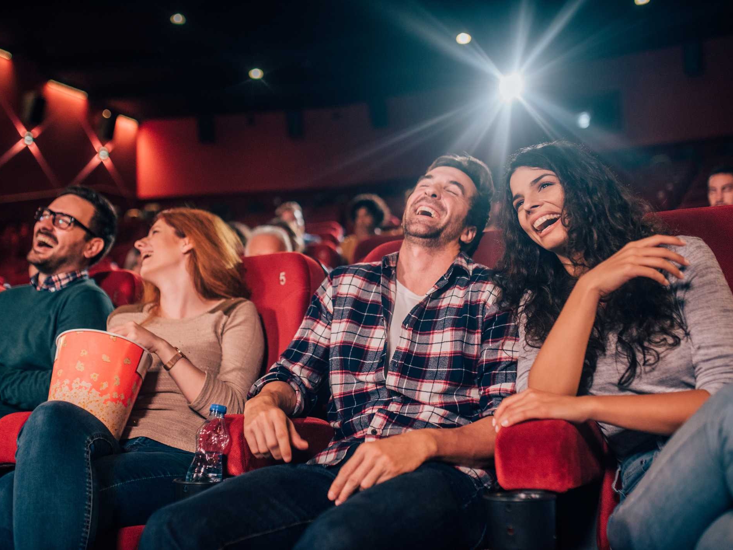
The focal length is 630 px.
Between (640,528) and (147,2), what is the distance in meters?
6.04

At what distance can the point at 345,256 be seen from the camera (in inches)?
142

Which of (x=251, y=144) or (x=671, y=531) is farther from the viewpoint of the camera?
(x=251, y=144)

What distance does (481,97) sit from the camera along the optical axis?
804 centimetres

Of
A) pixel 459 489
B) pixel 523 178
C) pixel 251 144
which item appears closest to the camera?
pixel 459 489

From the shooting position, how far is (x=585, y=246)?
46.9 inches

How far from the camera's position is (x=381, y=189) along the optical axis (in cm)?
834

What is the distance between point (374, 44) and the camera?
684 centimetres

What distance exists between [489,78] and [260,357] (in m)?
7.04

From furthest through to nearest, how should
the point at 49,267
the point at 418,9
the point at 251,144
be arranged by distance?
the point at 251,144, the point at 418,9, the point at 49,267

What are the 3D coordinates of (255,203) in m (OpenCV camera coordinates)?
(-1.49, -0.96, 8.45)

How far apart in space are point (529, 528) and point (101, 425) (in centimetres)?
80

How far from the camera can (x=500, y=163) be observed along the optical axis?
796 centimetres

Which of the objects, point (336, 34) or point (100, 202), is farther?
point (336, 34)

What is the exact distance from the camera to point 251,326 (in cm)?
152

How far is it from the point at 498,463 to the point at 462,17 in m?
6.10

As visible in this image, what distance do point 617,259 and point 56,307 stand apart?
1370 mm

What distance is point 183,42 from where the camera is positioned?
6543 mm

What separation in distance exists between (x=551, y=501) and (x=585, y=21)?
6.58 metres

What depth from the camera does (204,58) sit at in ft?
22.8

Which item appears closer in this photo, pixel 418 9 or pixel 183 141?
pixel 418 9

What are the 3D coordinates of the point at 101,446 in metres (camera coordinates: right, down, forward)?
(-0.49, 0.32, 1.17)

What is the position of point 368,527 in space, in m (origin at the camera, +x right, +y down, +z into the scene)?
(0.00, 0.34, 0.86)
